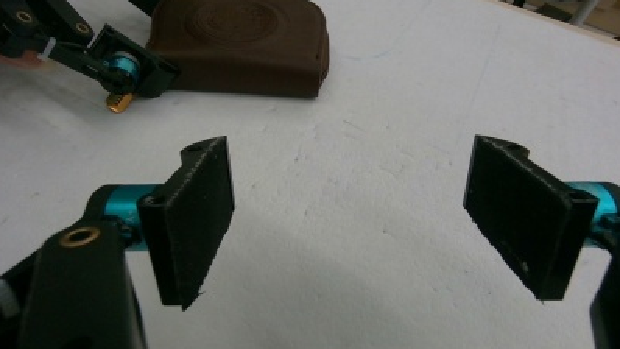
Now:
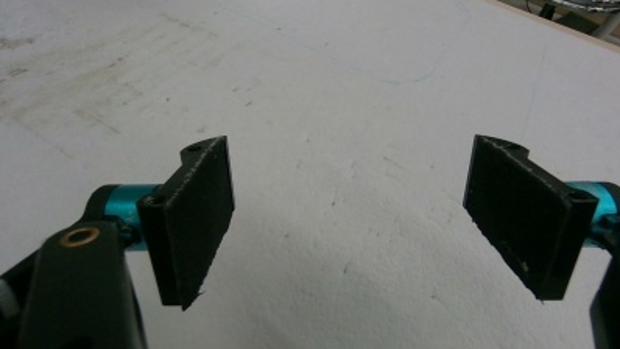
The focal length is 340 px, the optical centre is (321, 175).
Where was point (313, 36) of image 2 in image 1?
hidden
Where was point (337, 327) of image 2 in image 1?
[298, 259]
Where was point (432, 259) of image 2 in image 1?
[386, 204]
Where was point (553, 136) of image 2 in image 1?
[503, 101]
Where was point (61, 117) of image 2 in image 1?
[46, 96]
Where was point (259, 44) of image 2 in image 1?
hidden
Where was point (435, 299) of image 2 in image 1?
[387, 236]
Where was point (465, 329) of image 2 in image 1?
[412, 258]
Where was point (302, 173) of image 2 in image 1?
[270, 137]
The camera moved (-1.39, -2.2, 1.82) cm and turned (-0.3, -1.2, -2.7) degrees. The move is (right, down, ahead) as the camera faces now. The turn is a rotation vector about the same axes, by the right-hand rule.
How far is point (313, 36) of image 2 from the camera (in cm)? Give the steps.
Same point in image 1: hidden, so can't triangulate
Depth by eye ≈ 25.1 cm
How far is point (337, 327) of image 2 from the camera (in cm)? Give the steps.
Same point in image 1: (298, 259)
Lens distortion: small
Without the rotation = (298, 259) rotated by (0.3, 1.2, 2.7) degrees = (301, 256)
Shift in y = 256 - 327 = -71 px
Pixels from centre = 256 - 175 = 81 px
Depth = (focal length · move down - pixels from centre · move ahead) / shift = (340 · (-2.2) - 81 · 1.82) / (-71) = (-748 - 147.42) / (-71) = -895.42 / (-71) = 12.6 cm
